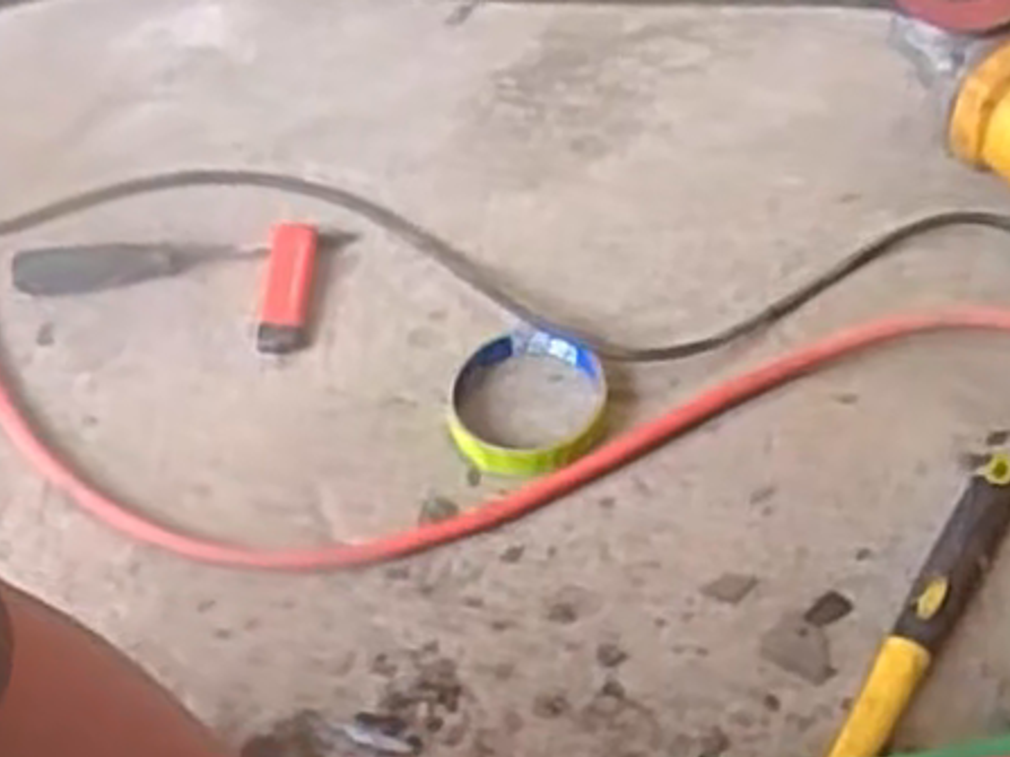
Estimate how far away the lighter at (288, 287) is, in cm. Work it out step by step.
Endpoints: (296, 221), (280, 354)
Actual size: about 7.4 cm
Size in pixels = sqrt((296 - 280)^2 + (354 - 221)^2) = 134 px
Focal length: about 1650 px
Depth = focal length * actual size / size in pixels = 1650 * 7.4 / 134 = 91.1 cm
